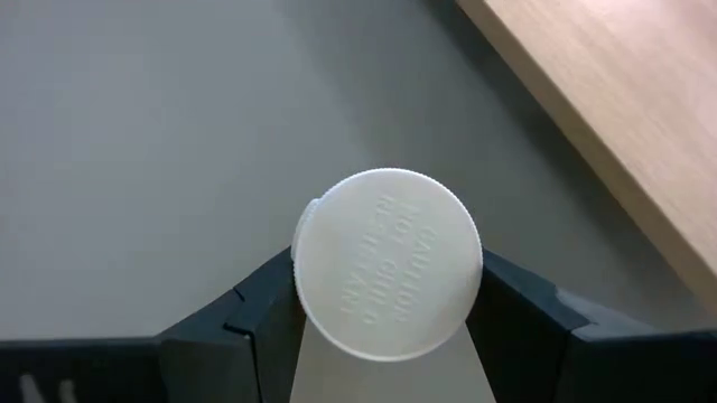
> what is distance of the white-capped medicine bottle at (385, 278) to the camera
7.8 cm
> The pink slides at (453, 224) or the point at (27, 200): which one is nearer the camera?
no pink slides in this image
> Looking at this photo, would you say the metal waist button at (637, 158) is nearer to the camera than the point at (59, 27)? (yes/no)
no metal waist button in this image
